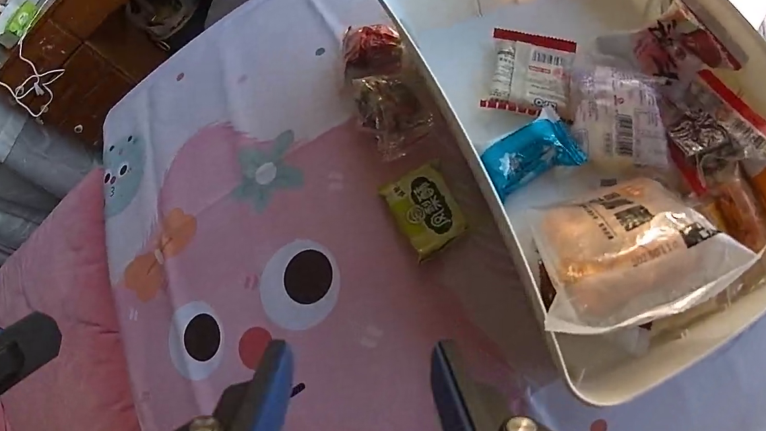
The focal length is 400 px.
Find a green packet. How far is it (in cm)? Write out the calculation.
Location: (423, 206)
Edges: (398, 226), (451, 195)
Size in pixels = √((451 - 398)² + (226 - 195)²) = 61 px
True size ≈ 4.2 cm
Depth = focal length · true size / size in pixels = 400 · 4.2 / 61 = 27.5 cm
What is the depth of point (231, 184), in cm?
35.7
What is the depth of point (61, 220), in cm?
66.7
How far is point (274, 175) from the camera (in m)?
0.342
